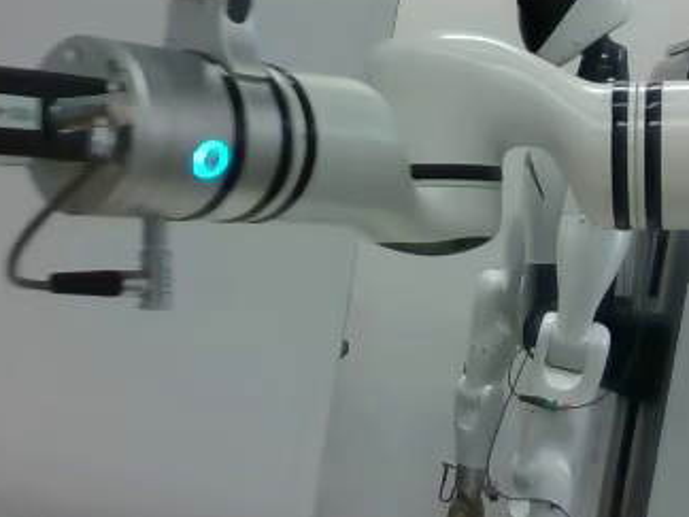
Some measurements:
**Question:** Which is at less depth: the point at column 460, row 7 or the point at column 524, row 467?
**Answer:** The point at column 524, row 467 is closer to the camera.

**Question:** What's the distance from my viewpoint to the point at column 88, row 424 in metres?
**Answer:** Maybe 0.87 m.

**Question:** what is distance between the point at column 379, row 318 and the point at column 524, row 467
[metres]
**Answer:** It comes to 0.87 m.

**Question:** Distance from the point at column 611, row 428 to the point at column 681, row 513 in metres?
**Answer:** They're about 0.17 m apart.

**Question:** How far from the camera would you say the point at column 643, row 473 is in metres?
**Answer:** Roughly 2.11 m.

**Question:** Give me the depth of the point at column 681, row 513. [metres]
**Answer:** Close to 2.11 m.

